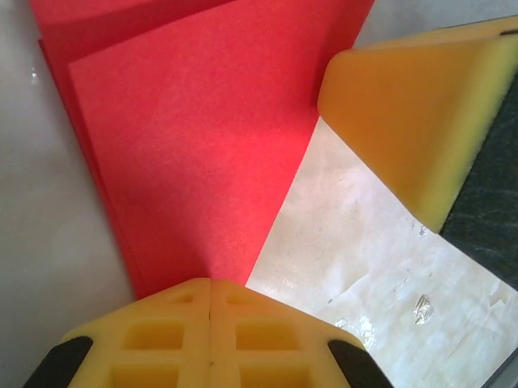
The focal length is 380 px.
- How far do the arm's fingertips sit from the sheet at (195, 116) in inches? No need to be exact.
- 2 inches
